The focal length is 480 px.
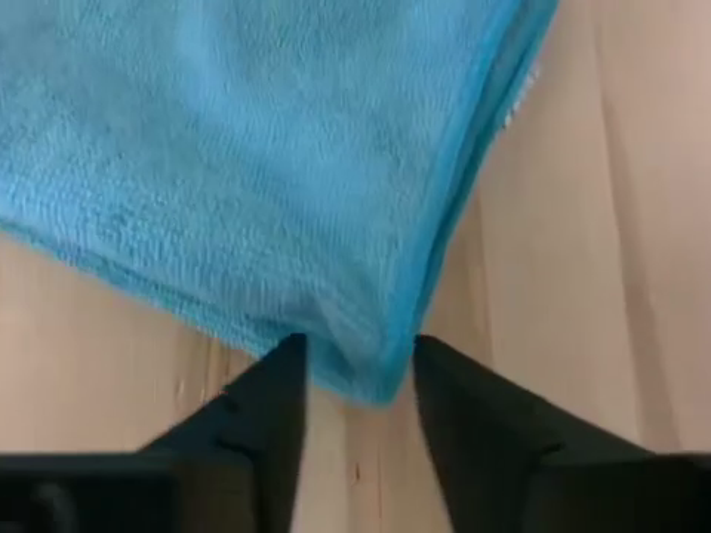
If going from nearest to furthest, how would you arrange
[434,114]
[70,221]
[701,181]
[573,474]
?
1. [573,474]
2. [70,221]
3. [434,114]
4. [701,181]

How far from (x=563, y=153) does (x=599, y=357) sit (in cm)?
6.1

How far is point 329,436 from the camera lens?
12.5 centimetres

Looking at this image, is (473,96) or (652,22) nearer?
(473,96)

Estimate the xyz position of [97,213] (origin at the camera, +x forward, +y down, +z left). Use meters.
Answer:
(0.114, -0.013, 0.064)

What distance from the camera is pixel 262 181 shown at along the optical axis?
12.4 centimetres

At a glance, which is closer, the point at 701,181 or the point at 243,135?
the point at 243,135

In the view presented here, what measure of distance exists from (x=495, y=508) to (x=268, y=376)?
4.0 centimetres

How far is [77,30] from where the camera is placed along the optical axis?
0.12m

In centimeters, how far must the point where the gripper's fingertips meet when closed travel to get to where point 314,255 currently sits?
2.9

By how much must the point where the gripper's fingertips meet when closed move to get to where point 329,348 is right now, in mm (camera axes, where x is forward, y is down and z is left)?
(15, 1, 8)

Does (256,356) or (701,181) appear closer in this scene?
(256,356)

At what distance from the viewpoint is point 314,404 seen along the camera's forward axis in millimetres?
125

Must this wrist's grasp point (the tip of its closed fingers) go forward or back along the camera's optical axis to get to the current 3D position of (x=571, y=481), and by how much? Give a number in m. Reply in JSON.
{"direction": "back", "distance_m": 0.057}

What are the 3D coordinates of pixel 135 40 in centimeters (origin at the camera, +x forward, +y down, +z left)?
(12.0, -5.9, 5.7)

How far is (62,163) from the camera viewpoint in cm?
11.4

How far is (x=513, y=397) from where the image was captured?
7.6 cm

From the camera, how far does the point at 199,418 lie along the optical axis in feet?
0.21

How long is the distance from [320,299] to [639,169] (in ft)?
0.35

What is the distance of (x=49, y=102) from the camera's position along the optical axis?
11.5cm

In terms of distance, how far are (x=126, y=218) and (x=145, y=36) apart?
4.8 cm

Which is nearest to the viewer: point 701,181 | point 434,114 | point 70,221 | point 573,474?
point 573,474

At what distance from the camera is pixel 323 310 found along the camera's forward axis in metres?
0.12

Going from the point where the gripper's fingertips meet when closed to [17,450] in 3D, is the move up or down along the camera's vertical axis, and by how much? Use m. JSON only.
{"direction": "down", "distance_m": 0.024}

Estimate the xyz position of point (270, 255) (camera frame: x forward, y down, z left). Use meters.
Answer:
(0.120, -0.003, 0.022)

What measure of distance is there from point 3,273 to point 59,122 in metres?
0.04

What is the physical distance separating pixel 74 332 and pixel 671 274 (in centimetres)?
17.1
